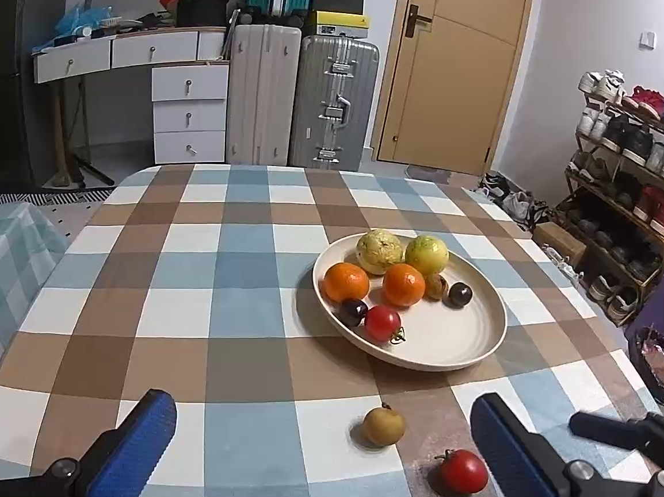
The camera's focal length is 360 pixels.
camera range to the orange seen at 346,281: 36.0 cm
3D dist the orange seen at 346,281 to the white plate seen at 445,338: 12.4 cm
breadth of the orange seen at 346,281: 4.7 cm
